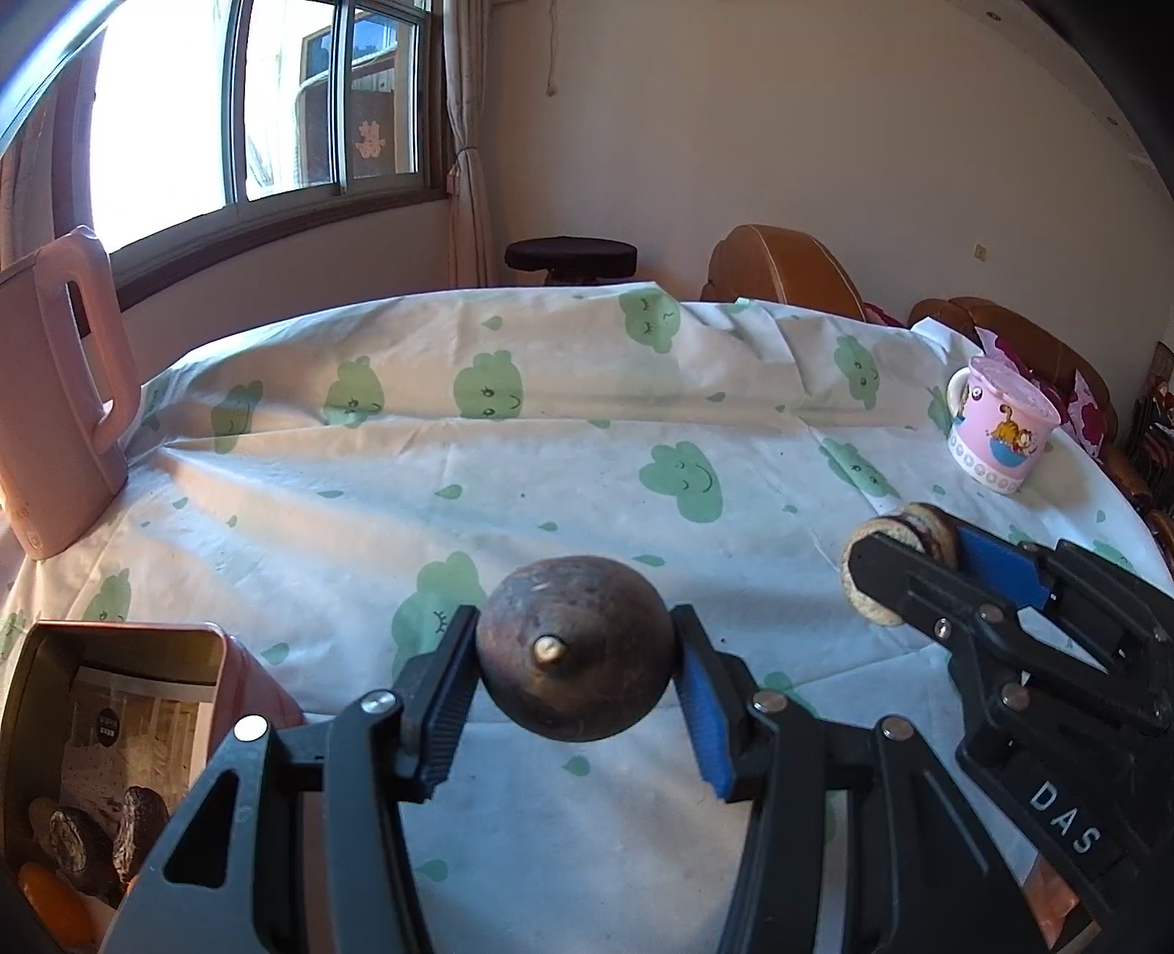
For the round brown fruit seen at [576, 657] versus the dark stool seen at [569, 257], the deeper object is the dark stool.
The round brown fruit seen at [576, 657] is approximately 46 millimetres in width.
In camera coordinates, the cloud-print cloth seen at [587, 455] has a depth of 251 millimetres.
